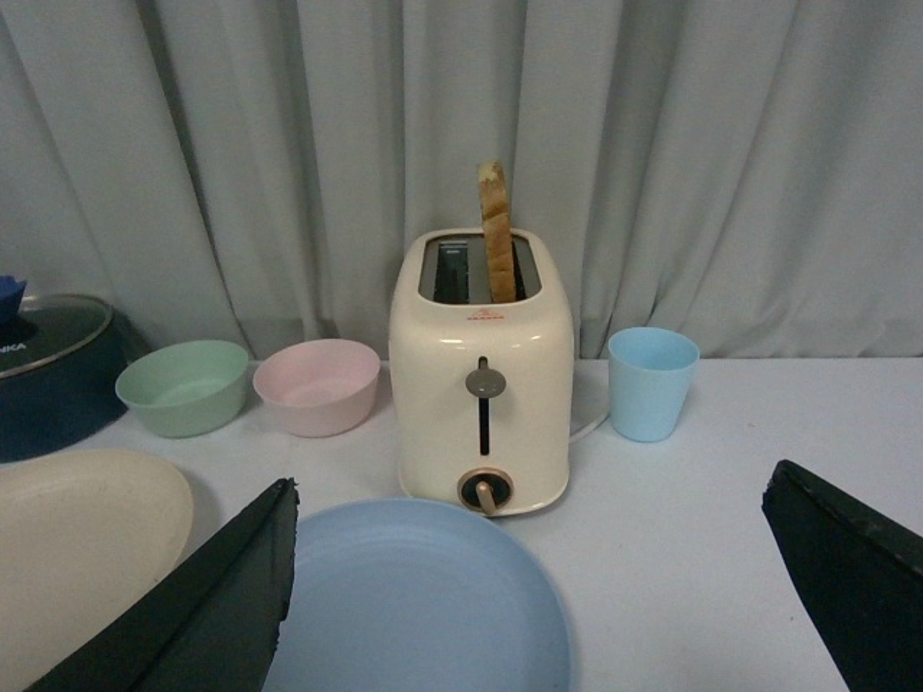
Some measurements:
<question>Gust hitting the pink bowl @ (315, 385) on its outward-facing side: would it move right or left in the photo?</question>
<answer>right</answer>
<question>Suppose this photo were printed on window glass so it reads correctly from indoors. Seen from outdoors, is the blue cup @ (639, 402) to the left or right of the toaster @ (482, 368)?</question>
<answer>left</answer>
<question>To centre the pink bowl @ (315, 385) in the shot, which way should the camera pan, left or right?</question>
<answer>left</answer>
